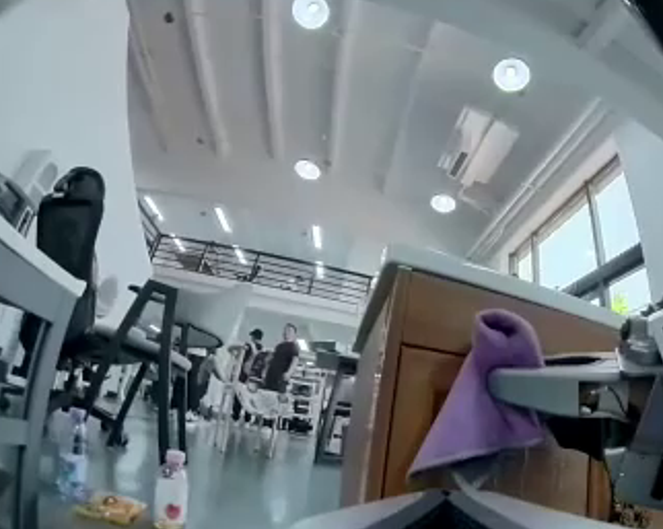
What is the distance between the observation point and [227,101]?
682.8cm

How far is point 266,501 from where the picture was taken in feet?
3.309

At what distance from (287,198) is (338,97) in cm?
250.8

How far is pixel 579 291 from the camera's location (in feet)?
12.147

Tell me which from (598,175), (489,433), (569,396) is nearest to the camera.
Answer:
(569,396)

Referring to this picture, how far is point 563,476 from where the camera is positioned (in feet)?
0.638

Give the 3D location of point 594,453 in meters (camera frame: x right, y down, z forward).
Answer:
(0.204, 0.149, 0.156)

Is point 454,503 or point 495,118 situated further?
point 495,118

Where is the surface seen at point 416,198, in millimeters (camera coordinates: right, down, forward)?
(1901, -1584, 7187)

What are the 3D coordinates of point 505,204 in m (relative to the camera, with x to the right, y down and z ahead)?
(3.393, -1.369, 5.720)

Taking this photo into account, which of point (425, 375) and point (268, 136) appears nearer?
point (425, 375)

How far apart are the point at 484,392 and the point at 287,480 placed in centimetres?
159.3

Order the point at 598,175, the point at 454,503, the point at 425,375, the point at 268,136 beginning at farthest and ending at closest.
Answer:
the point at 268,136
the point at 598,175
the point at 425,375
the point at 454,503

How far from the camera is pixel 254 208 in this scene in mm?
7413

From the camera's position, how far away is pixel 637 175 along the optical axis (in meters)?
2.679

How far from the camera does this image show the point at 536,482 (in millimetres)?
195

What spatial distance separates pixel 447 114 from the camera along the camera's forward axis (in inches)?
206.09

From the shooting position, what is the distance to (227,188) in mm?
7479

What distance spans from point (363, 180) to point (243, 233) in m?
3.026

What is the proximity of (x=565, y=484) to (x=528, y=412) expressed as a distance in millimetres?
126

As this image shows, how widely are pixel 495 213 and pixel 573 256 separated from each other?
7.289 ft

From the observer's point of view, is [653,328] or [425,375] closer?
[653,328]

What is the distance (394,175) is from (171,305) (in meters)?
6.429
